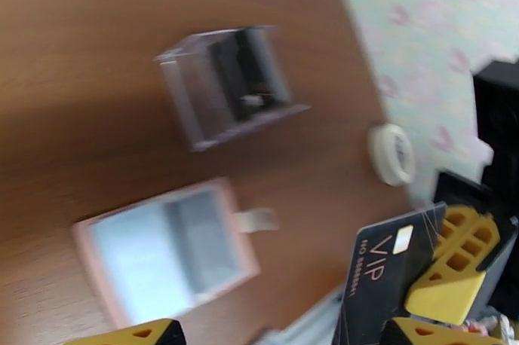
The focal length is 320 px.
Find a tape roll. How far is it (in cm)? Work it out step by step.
Location: (391, 148)
Edges: (383, 124), (401, 185)
Size in pixels = √((401 − 383)² + (185 − 124)²) = 64 px
Real size ≈ 12.0 cm
Distance = focal length × real size / size in pixels = 320 × 12.0 / 64 = 60.0 cm
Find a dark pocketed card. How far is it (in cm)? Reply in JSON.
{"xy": [392, 254], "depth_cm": 11.3}
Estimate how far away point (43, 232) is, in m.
0.176
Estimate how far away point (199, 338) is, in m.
0.252
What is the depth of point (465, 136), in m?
0.627
